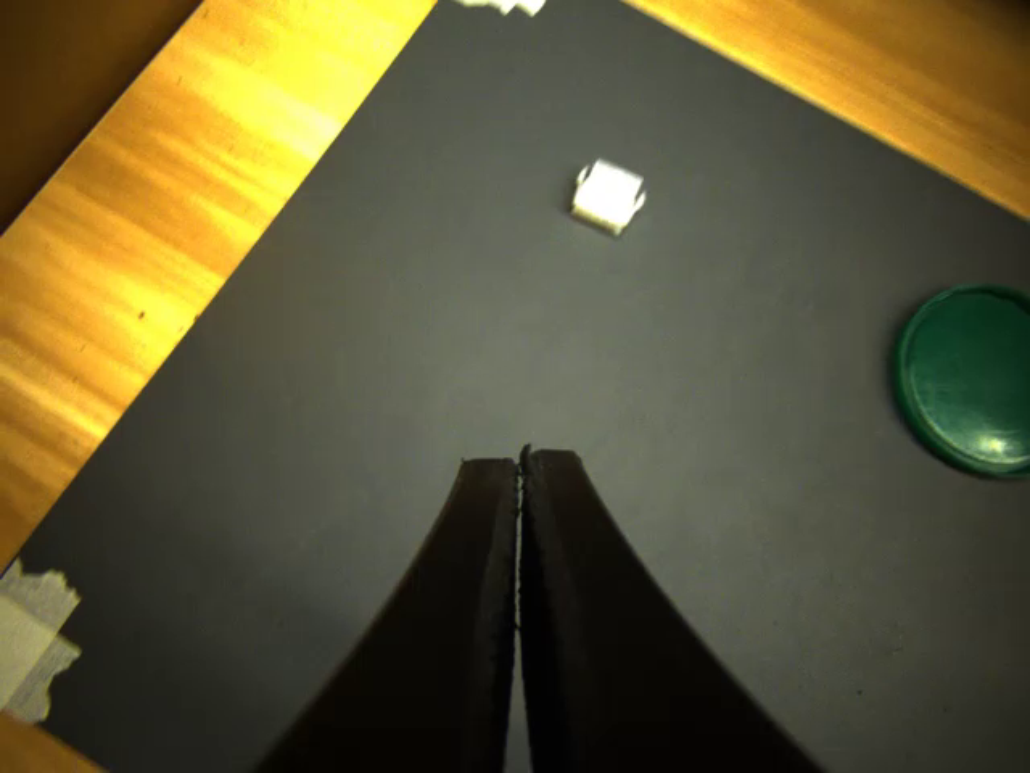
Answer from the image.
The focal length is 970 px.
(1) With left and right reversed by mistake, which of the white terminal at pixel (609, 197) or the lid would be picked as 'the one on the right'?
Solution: the white terminal
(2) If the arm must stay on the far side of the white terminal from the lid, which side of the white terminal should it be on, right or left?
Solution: left
